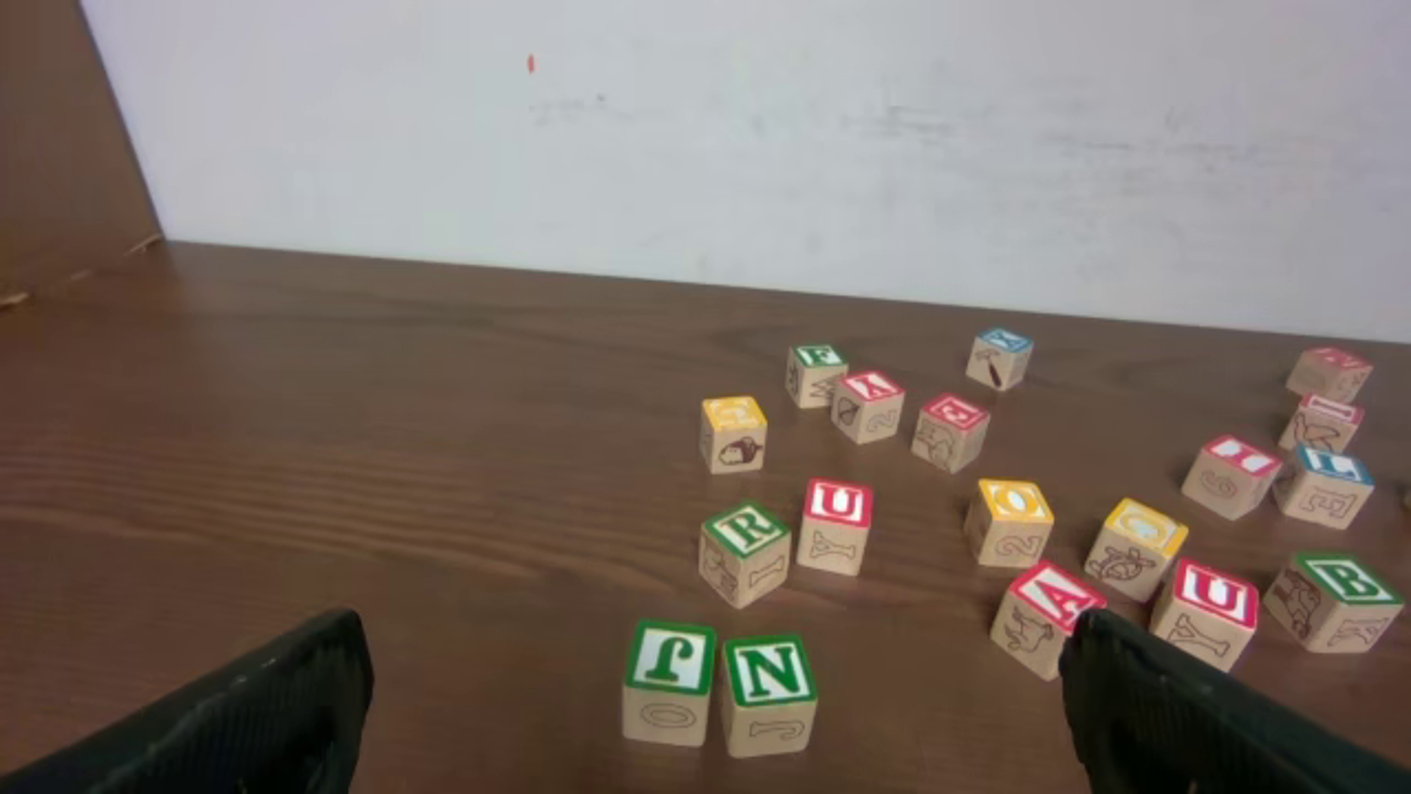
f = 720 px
Q: Suppose the red-faced cube near (834, 530) is moved to where the block near (1330, 603) now sits. Which way does it go in the image, left or right?
A: Right
Q: Starting at the red-faced cube near (834, 530) in the picture, which direction, right or left, leads horizontally to the block near (1330, 603)?
A: Right
